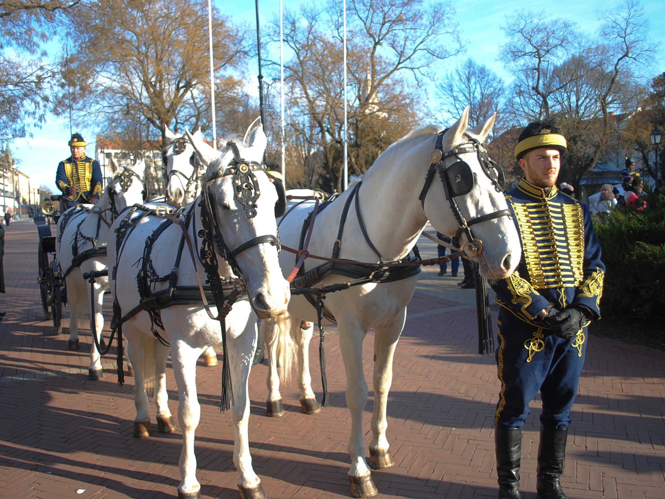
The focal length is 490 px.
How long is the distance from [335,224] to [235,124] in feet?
85.8

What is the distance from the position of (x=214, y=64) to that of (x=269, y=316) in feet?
94.8

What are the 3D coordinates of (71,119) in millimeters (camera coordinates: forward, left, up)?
(24899, 13396, 6674)

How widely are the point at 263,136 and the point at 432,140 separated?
39.5 inches

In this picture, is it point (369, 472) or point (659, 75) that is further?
point (659, 75)

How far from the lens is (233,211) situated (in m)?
2.54

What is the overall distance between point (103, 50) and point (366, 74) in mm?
13812

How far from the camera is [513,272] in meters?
2.74

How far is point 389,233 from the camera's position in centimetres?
319

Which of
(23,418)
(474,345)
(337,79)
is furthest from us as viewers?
(337,79)

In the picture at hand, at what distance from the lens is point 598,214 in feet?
25.6

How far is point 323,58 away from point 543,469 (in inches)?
1085

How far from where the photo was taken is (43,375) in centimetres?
579

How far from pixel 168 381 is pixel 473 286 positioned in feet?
23.8

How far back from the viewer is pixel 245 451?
315cm

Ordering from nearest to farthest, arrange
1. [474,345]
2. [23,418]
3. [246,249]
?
[246,249] < [23,418] < [474,345]

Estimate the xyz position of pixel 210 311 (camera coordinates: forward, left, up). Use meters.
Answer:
(2.83, 0.71, -0.36)

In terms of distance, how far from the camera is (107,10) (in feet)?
42.1

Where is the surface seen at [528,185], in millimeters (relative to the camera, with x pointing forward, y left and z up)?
(2994, -1188, 387)

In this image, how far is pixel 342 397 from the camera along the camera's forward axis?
16.4 ft

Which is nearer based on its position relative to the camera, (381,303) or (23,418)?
(381,303)

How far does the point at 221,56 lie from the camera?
27.5 meters
